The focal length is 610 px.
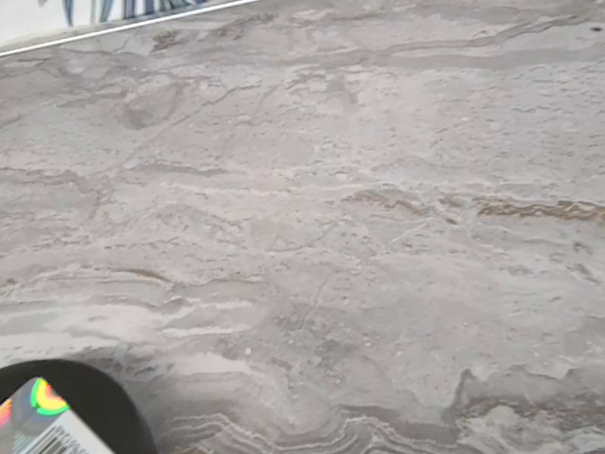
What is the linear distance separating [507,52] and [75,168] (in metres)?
0.219

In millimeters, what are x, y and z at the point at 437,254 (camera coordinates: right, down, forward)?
(51, 10, 225)

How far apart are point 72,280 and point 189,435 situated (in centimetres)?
8.9

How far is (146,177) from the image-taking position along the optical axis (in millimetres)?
289

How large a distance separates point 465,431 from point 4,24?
39.4 centimetres

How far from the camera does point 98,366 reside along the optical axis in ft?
0.710

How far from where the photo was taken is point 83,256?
25.8cm

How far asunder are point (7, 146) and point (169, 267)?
0.442 feet

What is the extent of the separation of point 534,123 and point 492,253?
7.9cm

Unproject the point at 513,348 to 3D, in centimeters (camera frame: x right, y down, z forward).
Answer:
(6.9, 3.7, 19.1)

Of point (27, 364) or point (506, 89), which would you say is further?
point (506, 89)

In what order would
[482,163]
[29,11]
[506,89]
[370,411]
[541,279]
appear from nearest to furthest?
[370,411]
[541,279]
[482,163]
[506,89]
[29,11]

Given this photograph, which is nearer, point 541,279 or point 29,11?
point 541,279

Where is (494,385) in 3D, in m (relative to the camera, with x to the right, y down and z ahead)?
(0.061, 0.047, 0.183)

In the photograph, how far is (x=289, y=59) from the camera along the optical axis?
0.340m

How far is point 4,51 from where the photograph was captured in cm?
40.3

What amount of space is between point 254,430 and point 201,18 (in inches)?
10.68

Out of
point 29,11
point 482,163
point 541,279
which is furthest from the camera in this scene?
point 29,11

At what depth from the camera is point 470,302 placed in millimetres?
207

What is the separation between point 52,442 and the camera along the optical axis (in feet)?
0.562

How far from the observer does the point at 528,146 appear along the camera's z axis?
26.0 centimetres

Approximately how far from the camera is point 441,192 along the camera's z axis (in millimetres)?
248

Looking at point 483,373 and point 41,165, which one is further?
point 41,165
